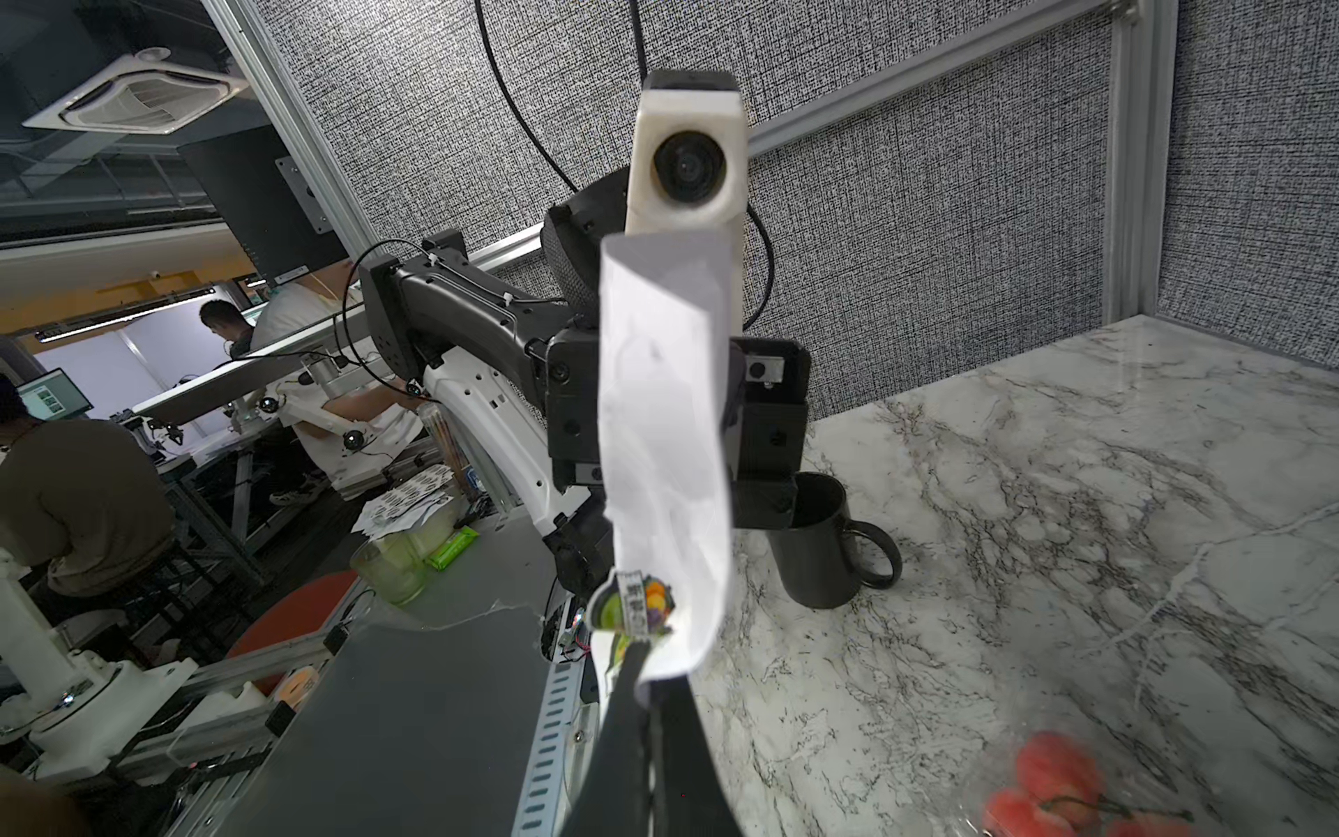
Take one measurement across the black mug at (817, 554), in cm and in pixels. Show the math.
True span ≈ 9.8 cm
Edge pixels: (783, 586), (854, 520)
Apparent span = sqrt((854 - 783)^2 + (586 - 520)^2) = 97 px
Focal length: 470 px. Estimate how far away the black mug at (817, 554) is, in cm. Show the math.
Depth = focal length * true span / apparent span = 470 * 9.8 / 97 = 47.5 cm
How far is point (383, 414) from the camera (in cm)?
139.7
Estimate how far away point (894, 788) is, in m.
0.33
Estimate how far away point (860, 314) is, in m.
0.76
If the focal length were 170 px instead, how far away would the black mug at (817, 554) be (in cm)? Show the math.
Depth = focal length * true span / apparent span = 170 * 9.8 / 97 = 17.2 cm
